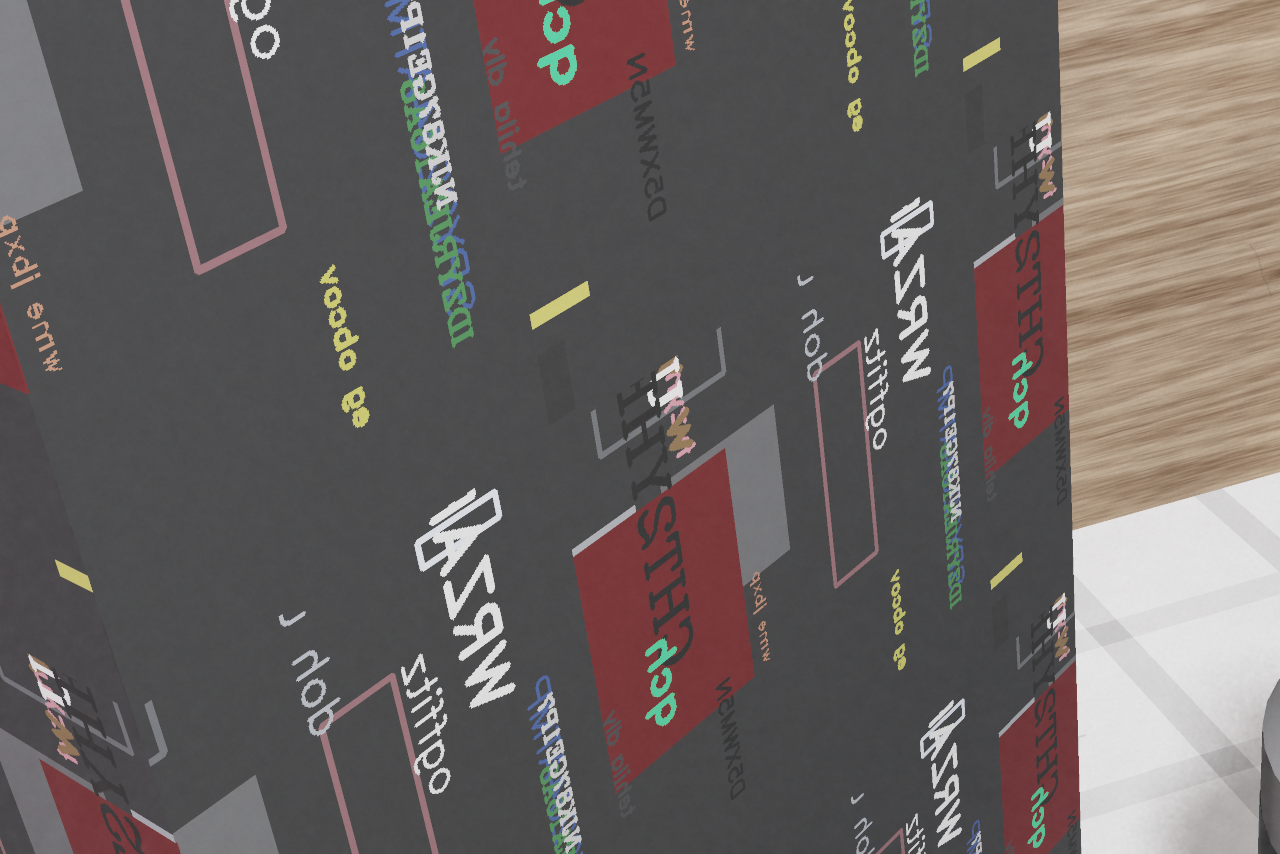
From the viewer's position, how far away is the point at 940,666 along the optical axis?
0.33 m

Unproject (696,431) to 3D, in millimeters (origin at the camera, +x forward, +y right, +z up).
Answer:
(263, 8, -1)

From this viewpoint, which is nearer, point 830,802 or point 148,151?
point 148,151

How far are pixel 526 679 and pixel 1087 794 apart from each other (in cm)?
21.3

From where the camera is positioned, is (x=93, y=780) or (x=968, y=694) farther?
(x=968, y=694)

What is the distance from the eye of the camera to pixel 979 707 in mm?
346

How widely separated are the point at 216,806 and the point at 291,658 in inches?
0.72

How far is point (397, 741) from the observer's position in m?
0.23

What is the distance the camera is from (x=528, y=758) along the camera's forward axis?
0.25 metres

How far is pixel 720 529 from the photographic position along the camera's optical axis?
0.894ft

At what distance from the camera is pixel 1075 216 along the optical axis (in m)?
0.64

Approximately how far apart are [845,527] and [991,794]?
0.288ft

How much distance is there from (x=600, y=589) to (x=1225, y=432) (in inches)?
19.71

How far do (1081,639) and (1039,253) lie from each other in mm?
173

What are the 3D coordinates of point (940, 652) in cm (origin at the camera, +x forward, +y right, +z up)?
(33.0, 5.2, -3.9)

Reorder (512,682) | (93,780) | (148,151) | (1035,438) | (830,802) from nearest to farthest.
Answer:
(148,151) < (93,780) < (512,682) < (830,802) < (1035,438)

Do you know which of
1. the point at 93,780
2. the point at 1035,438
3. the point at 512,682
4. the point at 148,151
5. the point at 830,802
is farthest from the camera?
the point at 1035,438

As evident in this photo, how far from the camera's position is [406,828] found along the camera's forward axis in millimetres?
237

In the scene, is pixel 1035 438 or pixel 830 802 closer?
pixel 830 802

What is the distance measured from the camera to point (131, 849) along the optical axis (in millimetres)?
219

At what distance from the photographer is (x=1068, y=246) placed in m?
0.65

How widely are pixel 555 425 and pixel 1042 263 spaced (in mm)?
120

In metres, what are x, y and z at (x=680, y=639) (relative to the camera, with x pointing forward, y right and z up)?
(0.271, 0.006, -0.030)
